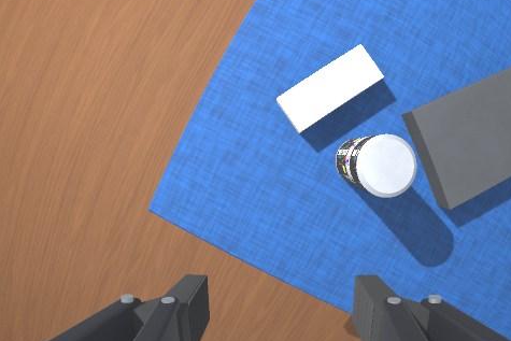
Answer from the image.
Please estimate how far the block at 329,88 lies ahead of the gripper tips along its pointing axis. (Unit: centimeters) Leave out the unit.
24.0
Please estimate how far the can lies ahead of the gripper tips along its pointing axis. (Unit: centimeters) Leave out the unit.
14.0
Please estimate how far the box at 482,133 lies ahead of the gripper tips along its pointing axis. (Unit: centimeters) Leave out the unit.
23.1
